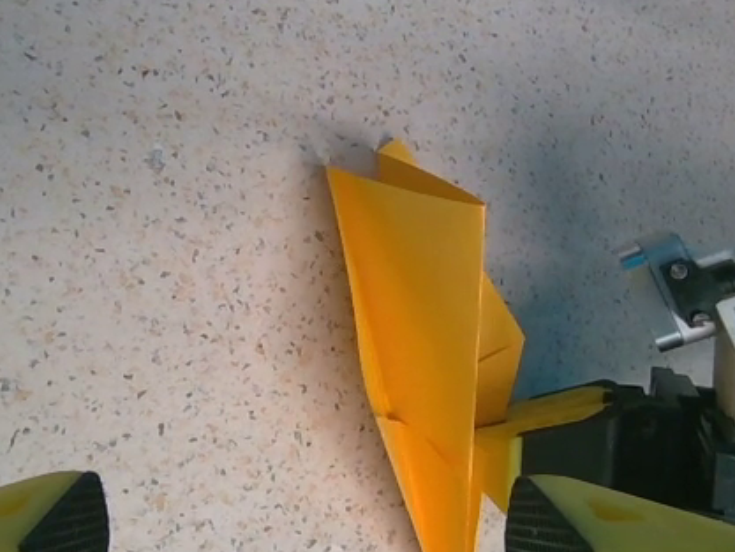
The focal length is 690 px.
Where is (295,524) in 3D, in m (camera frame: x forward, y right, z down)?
(0.262, -0.028, 0.095)

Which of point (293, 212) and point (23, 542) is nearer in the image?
point (23, 542)

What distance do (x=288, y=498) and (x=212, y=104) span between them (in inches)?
5.99

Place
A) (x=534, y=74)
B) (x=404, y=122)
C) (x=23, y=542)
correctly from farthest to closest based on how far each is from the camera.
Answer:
(x=534, y=74) > (x=404, y=122) > (x=23, y=542)

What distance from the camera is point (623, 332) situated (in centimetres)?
39.2

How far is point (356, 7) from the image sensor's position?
11.77 inches

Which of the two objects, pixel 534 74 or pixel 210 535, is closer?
pixel 210 535

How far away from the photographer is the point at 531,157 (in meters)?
0.358

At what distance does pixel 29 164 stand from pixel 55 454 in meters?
0.094

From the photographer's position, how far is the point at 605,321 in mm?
383

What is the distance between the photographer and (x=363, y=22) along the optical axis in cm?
30.0

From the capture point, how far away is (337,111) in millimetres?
288

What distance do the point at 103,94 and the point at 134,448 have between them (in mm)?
123

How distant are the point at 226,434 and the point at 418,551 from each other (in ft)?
0.344

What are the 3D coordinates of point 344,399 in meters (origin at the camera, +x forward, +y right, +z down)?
(0.280, -0.010, 0.050)

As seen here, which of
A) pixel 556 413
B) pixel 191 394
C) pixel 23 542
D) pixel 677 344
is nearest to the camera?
pixel 23 542

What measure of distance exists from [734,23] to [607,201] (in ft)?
0.677

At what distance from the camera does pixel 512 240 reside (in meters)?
0.345

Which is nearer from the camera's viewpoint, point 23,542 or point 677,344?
point 23,542

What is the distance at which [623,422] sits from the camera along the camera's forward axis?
26.4 cm

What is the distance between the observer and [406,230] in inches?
10.04

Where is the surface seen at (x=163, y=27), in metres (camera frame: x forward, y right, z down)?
(0.244, -0.075, -0.092)

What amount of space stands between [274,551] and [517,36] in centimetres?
27.3
